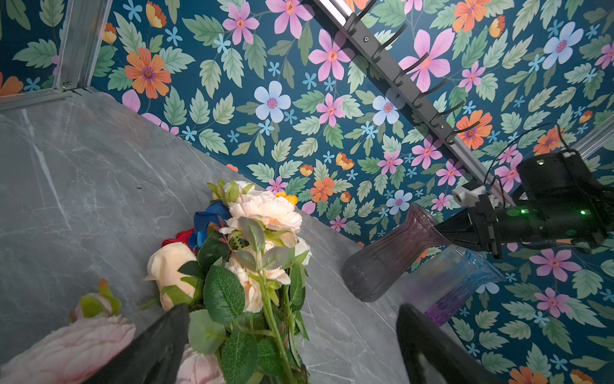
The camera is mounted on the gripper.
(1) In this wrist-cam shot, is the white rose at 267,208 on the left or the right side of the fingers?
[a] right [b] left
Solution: b
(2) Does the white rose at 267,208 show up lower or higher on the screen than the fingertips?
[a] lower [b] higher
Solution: b
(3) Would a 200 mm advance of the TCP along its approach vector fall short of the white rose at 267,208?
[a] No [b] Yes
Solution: a
